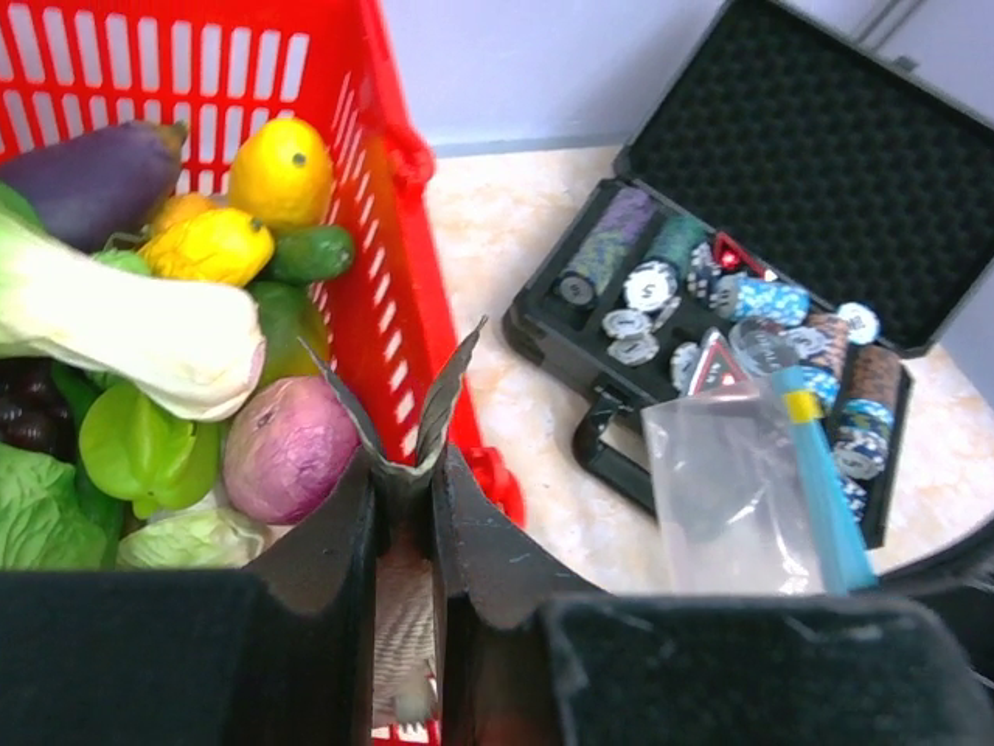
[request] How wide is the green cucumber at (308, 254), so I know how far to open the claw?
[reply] It's about 2.9 cm across.
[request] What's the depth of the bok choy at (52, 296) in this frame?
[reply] The depth is 27.0 cm.
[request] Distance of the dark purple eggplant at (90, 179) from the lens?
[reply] The dark purple eggplant at (90, 179) sits about 35.0 cm away.
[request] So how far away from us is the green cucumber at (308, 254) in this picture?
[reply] Its depth is about 35.3 cm.
